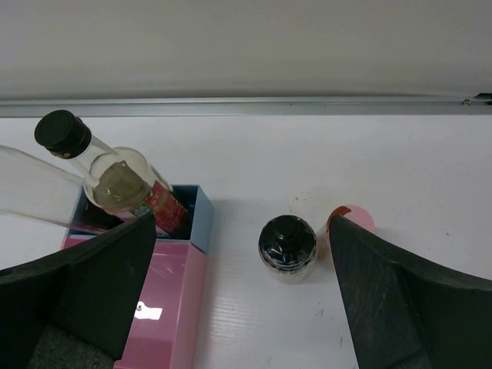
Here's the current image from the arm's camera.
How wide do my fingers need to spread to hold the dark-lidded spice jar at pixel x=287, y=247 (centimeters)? 5.7 centimeters.
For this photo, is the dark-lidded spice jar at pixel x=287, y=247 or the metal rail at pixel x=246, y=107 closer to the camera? The dark-lidded spice jar.
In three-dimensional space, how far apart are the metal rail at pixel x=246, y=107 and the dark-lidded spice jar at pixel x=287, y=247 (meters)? 0.311 meters.
